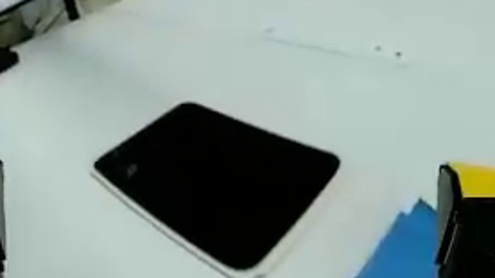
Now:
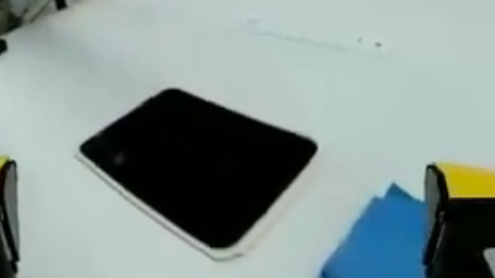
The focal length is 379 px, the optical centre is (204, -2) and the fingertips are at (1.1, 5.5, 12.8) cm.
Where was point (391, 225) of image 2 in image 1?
[416, 241]
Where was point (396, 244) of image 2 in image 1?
[418, 261]
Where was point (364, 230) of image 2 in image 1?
[390, 248]
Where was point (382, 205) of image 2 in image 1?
[408, 221]
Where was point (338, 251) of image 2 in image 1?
[364, 271]
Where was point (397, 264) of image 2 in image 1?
out of view
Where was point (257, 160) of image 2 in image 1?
[277, 177]
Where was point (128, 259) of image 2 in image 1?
out of view
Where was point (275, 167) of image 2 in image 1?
[296, 184]
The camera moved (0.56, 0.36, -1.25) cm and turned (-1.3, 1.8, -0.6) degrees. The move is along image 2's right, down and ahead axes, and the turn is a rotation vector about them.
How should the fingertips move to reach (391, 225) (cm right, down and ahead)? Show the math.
Match in image 1: (416, 241)
Lens distortion: too large to triangulate
Estimated depth: about 22.7 cm
Right of the camera: about 14.4 cm
Down from the camera: about 17.4 cm
Offset = (right, down, depth) - fingertips = (14.4, 17.4, 22.7) - (1.1, 5.5, 12.8) = (13.3, 11.9, 9.9) cm
Is that point where the fingertips would close? no
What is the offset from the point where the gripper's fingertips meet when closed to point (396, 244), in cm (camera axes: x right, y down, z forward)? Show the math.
Match in image 1: (418, 261)
Lens distortion: too large to triangulate
Estimated depth: about 20.9 cm
Right of the camera: about 14.2 cm
Down from the camera: about 18.2 cm
Offset = (right, down, depth) - fingertips = (14.2, 18.2, 20.9) - (1.1, 5.5, 12.8) = (13.1, 12.7, 8.1) cm
Is that point where the fingertips would close? no
